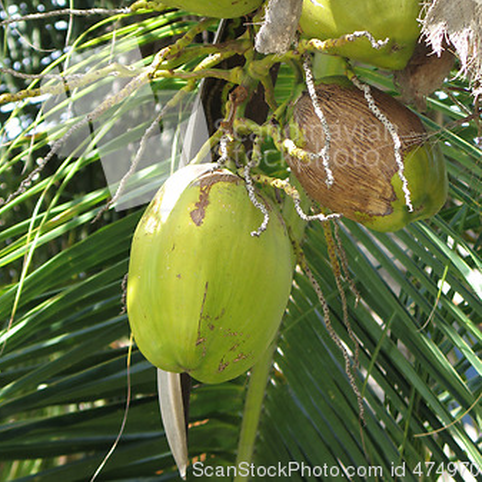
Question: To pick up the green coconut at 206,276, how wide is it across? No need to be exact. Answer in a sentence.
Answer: The green coconut at 206,276 measures 0.2 m across.

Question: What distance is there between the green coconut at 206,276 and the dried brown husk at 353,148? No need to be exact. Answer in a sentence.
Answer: In the real scene, the green coconut at 206,276 and the dried brown husk at 353,148 are separated by 0.2 m, point to point.

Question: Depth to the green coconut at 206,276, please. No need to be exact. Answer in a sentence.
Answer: Relative to the camera, the green coconut at 206,276 sits at a depth of 1.4 m.

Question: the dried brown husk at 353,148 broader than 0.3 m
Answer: Nope.

